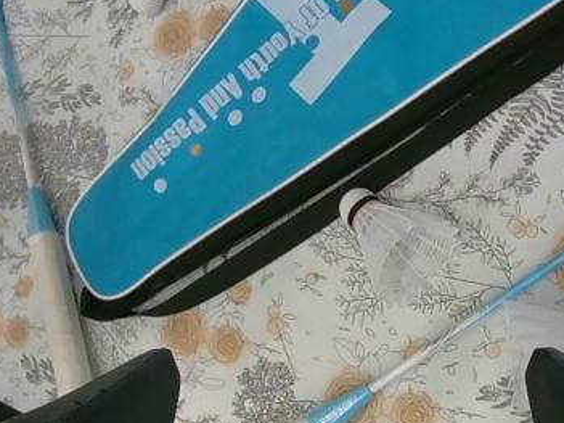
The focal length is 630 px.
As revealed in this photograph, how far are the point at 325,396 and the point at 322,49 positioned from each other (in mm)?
238

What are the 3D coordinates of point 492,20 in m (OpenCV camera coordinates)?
(0.131, -0.118, 0.392)

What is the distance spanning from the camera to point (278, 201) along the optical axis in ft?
1.441

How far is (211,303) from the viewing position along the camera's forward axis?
46.8 cm

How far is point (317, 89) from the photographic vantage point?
0.446 m

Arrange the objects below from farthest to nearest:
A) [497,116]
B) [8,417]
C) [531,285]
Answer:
[8,417] → [497,116] → [531,285]

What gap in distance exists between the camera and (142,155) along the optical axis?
50.0 centimetres

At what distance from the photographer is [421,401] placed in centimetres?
37.8

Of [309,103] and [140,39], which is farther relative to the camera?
[140,39]

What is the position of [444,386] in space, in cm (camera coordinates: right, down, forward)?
(10.0, 10.8, 37.3)

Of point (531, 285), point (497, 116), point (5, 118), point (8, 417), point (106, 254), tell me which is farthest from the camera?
point (5, 118)

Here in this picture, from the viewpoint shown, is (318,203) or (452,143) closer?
(452,143)

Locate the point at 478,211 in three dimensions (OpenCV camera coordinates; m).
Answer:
(0.123, 0.000, 0.386)

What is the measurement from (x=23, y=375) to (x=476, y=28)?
0.451m

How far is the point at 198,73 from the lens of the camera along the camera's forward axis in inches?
19.51

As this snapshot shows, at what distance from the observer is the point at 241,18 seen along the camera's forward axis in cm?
48.8

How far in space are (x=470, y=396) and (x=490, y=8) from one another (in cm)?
24.0

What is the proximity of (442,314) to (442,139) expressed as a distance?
11.3 centimetres

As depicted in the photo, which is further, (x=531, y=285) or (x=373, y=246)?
(x=373, y=246)

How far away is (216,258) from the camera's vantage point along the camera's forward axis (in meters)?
0.469

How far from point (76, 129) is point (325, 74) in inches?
9.57

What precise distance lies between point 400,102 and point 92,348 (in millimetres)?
307

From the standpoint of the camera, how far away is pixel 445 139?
405mm
